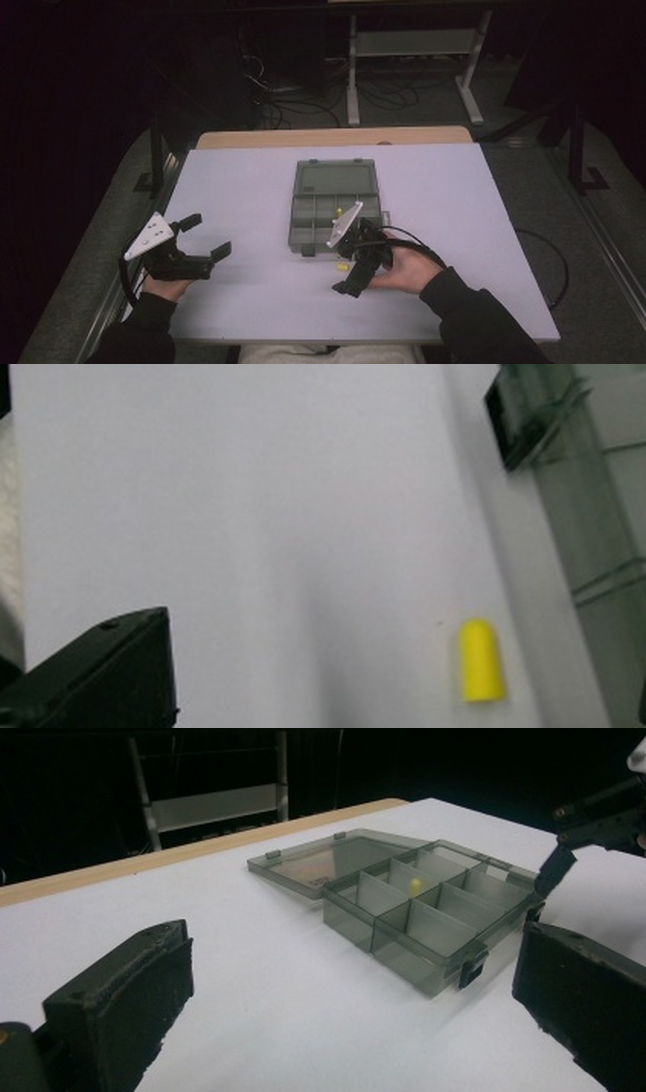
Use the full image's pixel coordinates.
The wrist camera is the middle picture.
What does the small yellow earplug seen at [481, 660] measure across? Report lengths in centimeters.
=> Approximately 1.1 centimeters.
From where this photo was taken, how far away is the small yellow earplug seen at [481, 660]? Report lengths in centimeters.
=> 13.9 centimeters, roughly.
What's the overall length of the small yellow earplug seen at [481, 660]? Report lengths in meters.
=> It measures roughly 0.024 meters.
